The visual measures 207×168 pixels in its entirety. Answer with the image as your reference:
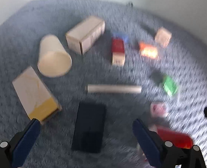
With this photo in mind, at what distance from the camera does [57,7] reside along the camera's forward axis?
1.256 ft

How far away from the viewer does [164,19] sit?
393mm

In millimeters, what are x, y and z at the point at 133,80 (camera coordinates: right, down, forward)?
(64, -8, 239)

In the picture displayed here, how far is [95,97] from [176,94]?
0.630ft

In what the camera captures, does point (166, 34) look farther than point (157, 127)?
Yes

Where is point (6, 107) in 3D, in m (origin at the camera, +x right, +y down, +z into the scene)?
(-0.218, 0.053, 0.186)

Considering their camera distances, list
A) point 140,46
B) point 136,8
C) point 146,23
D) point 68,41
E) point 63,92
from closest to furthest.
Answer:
1. point 63,92
2. point 68,41
3. point 140,46
4. point 146,23
5. point 136,8

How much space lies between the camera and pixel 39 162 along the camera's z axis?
0.148 meters

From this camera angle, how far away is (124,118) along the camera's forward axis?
202mm

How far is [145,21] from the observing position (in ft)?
1.177

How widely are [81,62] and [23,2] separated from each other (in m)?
0.733

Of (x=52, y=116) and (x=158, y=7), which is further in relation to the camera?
(x=158, y=7)

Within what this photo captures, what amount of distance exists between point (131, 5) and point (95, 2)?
6.34 inches

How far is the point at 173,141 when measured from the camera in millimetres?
133

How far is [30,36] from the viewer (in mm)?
290

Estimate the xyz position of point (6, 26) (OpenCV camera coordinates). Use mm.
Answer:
(-427, -279, 331)

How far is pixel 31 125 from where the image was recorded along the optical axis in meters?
0.082

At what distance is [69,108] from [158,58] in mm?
252

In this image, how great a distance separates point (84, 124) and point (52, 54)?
0.138 m

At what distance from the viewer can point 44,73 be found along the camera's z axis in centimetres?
20.6

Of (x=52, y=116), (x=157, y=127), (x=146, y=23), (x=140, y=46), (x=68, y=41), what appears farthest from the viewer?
(x=146, y=23)

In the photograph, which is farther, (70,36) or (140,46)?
(140,46)

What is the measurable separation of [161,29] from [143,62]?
5.71 inches
